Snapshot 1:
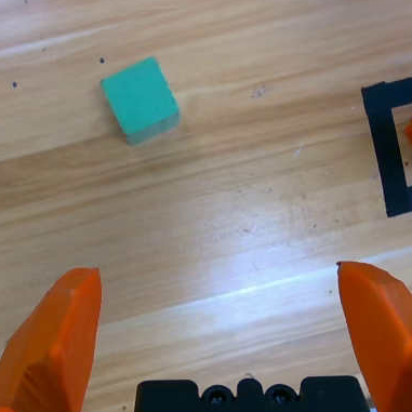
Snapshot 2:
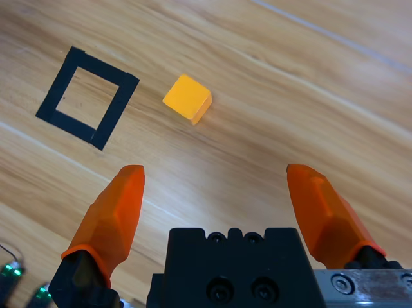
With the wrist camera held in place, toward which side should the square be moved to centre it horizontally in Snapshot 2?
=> right
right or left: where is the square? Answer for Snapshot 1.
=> right
